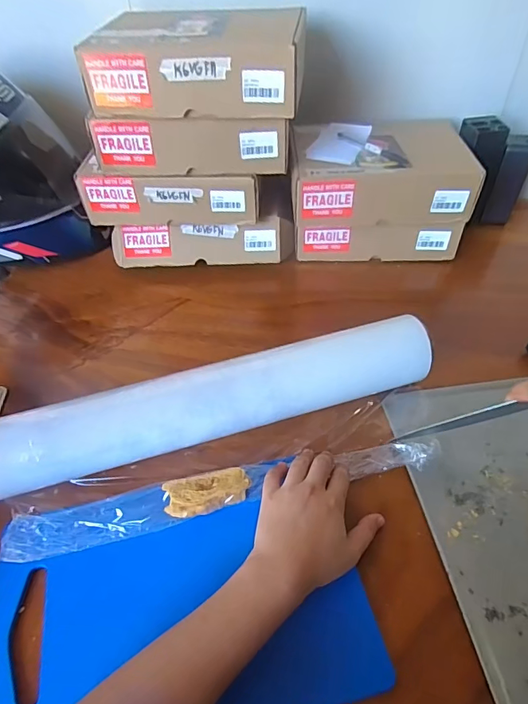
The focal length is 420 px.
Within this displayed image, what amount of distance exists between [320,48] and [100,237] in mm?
452

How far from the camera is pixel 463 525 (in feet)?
1.319

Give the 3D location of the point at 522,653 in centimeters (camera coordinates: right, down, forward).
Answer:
(22.1, 25.9, 31.8)

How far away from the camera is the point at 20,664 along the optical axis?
32.6cm

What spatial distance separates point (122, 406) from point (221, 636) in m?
0.240

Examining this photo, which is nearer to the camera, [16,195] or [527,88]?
[16,195]

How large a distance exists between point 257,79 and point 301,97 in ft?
0.719

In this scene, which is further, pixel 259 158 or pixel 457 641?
pixel 259 158

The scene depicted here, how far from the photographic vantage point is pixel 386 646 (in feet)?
1.066

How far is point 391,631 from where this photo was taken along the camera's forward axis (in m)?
0.332

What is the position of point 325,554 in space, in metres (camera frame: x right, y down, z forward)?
(0.054, 0.180, 0.344)

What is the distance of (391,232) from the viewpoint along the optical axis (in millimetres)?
712

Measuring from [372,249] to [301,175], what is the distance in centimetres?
17.6

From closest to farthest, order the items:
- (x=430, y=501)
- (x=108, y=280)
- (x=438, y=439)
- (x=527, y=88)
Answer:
(x=430, y=501) → (x=438, y=439) → (x=108, y=280) → (x=527, y=88)

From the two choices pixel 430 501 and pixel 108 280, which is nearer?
pixel 430 501

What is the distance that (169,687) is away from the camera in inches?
10.00

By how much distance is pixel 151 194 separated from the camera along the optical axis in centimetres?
67.6

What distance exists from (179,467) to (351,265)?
0.465 metres

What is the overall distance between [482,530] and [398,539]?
8.7cm

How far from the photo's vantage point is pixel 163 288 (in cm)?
71.6

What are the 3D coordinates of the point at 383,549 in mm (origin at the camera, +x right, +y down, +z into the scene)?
(118, 199, 390)

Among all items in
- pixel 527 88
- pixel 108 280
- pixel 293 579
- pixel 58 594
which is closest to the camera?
pixel 293 579

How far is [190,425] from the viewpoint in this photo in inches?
17.35
